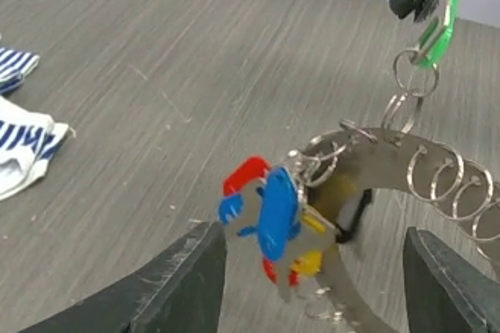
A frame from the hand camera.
The green key seen at 441,6: how far in front of the fingers, along the direction the hand points? A rough figure will do. Spell it out.
Eighty-two millimetres
How far apart sideways are the gripper tips and the green key seen at 441,6, and in what direction? A rough figure will do. Spell it out.
Forty-one millimetres right
